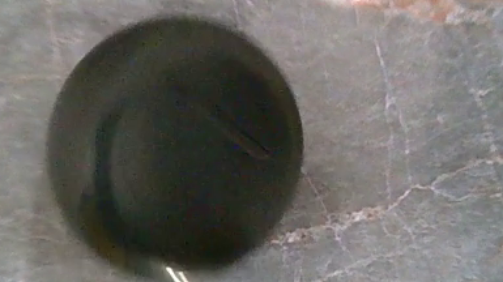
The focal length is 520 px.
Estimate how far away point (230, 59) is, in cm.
10.2
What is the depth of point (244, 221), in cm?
11.0
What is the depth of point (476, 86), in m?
0.12
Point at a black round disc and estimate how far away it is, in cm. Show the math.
Location: (175, 158)
Endpoints: (48, 177), (298, 115)
Span in the image = √((298 - 48)² + (177 - 115)²) = 258 px
Real span ≈ 5.5 cm
Distance = focal length · real span / span in the image = 520 · 5.5 / 258 = 11.1 cm
